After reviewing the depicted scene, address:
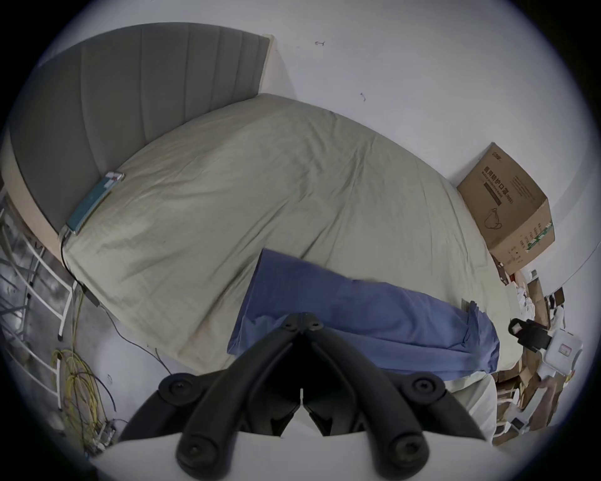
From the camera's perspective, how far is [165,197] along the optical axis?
9.56 inches

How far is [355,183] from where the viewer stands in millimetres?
414

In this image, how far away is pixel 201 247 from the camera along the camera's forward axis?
0.721 feet

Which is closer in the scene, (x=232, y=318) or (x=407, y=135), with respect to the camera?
(x=232, y=318)

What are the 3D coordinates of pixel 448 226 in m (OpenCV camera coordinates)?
(0.524, -0.053, 0.489)

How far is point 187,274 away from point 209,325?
0.230 feet

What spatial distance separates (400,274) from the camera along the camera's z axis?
0.297 metres

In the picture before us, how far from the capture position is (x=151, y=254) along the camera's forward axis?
0.189 meters

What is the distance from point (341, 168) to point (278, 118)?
13.41 inches

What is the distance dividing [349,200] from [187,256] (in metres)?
0.323

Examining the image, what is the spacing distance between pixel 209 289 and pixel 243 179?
0.215 m

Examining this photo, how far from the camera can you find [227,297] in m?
0.197

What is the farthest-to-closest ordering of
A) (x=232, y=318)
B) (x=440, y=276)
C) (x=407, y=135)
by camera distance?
1. (x=407, y=135)
2. (x=440, y=276)
3. (x=232, y=318)

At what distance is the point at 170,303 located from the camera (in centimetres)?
16.8

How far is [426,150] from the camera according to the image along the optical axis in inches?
34.01

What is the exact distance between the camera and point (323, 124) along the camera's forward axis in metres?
0.635

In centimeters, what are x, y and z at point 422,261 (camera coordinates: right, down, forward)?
(27.4, 4.5, 33.9)

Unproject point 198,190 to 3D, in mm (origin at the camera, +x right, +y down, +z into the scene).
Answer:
(-179, -90, 271)

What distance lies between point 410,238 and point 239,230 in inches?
14.36

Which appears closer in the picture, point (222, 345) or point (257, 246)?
point (222, 345)

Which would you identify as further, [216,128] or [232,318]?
[216,128]

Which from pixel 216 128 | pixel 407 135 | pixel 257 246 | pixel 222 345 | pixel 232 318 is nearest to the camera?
pixel 222 345

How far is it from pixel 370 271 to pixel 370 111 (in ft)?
3.256
